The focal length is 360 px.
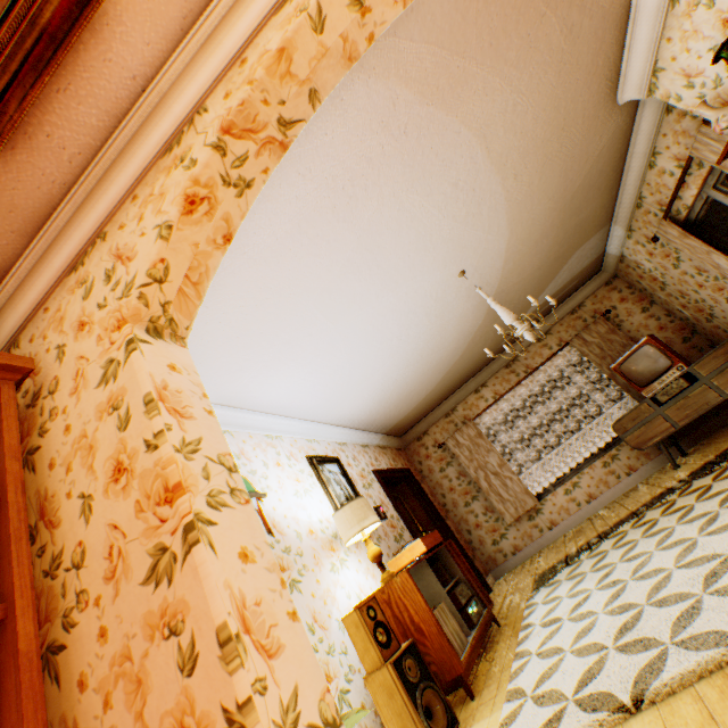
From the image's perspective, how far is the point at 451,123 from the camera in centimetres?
276

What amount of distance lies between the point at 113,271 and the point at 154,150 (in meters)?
0.60

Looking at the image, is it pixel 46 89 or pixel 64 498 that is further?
pixel 46 89

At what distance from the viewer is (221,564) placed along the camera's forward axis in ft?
3.53

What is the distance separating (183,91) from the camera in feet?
5.52

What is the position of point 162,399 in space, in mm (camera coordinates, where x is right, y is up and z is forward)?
(-760, -135, 1370)

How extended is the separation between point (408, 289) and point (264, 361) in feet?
5.78

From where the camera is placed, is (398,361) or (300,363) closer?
(300,363)

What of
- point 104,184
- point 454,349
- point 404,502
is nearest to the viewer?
point 104,184

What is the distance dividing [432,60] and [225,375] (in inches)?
116

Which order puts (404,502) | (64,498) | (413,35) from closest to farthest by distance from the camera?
1. (64,498)
2. (413,35)
3. (404,502)

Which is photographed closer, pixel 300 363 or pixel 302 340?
pixel 302 340

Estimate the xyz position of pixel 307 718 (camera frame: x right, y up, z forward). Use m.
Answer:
(-0.15, -0.93, 0.96)

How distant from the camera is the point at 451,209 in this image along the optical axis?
3.48 metres

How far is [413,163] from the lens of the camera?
2.85 metres

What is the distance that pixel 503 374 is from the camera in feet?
24.8

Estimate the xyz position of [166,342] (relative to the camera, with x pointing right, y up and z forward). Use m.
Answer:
(-0.89, 0.10, 1.65)

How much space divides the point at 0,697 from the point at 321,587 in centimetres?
252

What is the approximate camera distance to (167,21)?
5.21 feet

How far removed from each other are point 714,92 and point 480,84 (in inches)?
78.8

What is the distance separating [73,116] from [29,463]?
5.17 feet

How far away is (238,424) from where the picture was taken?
391cm

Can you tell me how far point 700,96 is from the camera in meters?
3.04
